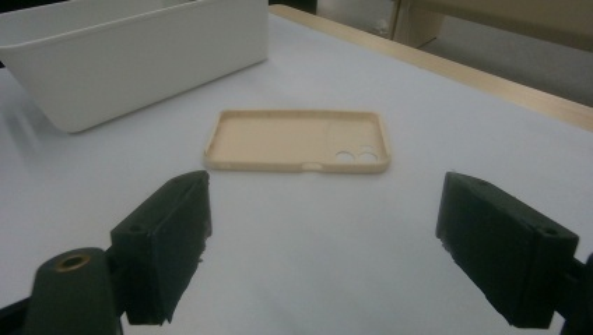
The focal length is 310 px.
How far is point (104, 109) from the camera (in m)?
0.309
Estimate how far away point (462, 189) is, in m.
0.086
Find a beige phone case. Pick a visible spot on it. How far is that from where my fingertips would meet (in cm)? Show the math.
Where the fingertips would meet: at (319, 185), depth ≈ 11.2 cm
Beige phone case: at (327, 141), depth ≈ 29.5 cm
Forward = object depth - fingertip depth = 29.5 - 11.2 = 18.3 cm
Right of the fingertips ≈ 2.2 cm
Down from the fingertips ≈ -3.2 cm
Distance = sqrt(forward^2 + right^2 + down^2) = sqrt(18.3^2 + 2.2^2 + (-3.2)^2) = 18.7 cm
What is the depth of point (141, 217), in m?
0.070
